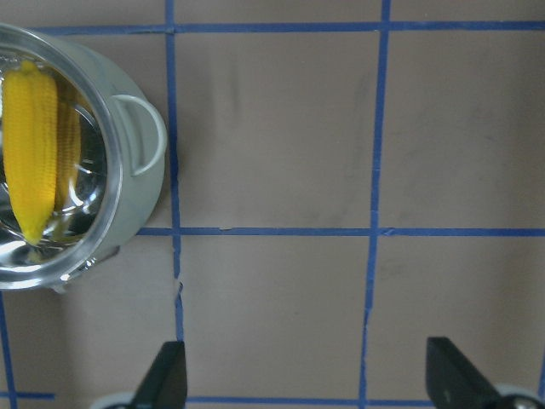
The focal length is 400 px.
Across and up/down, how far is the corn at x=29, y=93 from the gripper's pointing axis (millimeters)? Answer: Left 247 mm and up 142 mm.
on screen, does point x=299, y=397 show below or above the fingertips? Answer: Below.
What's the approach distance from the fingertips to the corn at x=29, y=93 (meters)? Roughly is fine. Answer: 0.23 m.
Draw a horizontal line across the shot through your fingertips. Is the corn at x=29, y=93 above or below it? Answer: Above.
